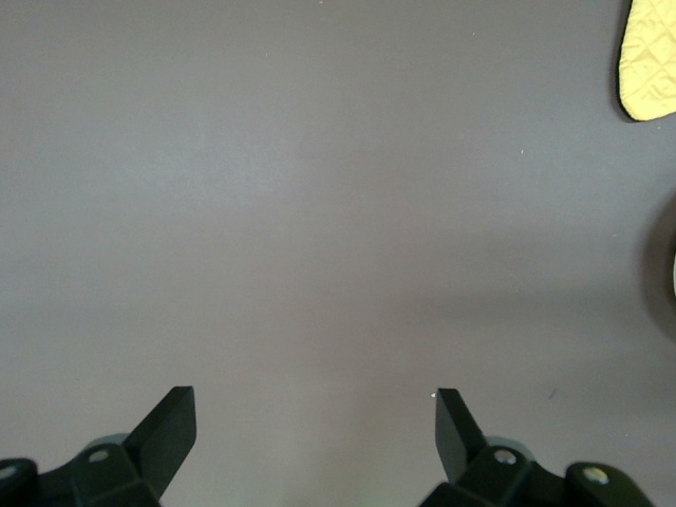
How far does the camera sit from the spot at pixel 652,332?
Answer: Roughly 24.6 inches from the viewpoint.
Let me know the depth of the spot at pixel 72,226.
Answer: Roughly 24.8 inches from the viewpoint.
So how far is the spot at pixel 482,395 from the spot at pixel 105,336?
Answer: That's roughly 24.0 inches.
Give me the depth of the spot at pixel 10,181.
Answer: That's 24.5 inches.
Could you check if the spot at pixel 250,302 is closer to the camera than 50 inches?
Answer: Yes
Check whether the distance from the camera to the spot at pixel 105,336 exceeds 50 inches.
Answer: No
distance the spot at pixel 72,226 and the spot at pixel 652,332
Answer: Looks like 35.9 inches.
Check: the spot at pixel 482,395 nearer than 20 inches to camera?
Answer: No
